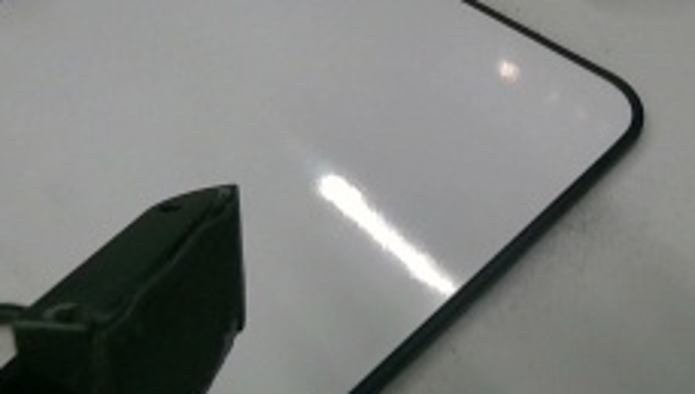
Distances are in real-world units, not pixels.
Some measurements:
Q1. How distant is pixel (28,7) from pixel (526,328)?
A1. Around 8.2 inches

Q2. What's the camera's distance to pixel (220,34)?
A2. Around 8.9 inches

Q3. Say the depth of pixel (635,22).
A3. Around 8.4 inches

